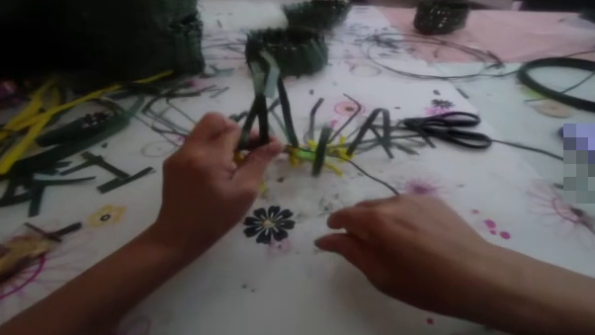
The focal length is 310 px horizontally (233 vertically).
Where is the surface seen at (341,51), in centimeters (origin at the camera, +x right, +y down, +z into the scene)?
(9.9, -35.3, 65.6)

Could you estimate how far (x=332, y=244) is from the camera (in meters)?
0.24

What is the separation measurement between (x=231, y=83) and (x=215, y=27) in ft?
1.22

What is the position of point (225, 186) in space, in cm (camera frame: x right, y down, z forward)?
(-5.1, 1.5, 24.5)

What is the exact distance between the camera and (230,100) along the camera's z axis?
1.749ft

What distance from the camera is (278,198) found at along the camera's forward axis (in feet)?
1.22

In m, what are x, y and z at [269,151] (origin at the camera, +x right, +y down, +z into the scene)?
(-0.023, -0.019, 0.270)

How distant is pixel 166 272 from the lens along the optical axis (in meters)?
0.26

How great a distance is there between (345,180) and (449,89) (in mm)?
338

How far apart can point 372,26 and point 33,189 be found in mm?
847

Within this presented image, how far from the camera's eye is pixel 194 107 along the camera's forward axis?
0.52 meters

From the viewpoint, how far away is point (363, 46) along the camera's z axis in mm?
680

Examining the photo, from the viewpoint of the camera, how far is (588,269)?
0.29 metres

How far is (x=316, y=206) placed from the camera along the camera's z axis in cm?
36.2

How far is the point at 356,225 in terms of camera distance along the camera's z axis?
0.735ft
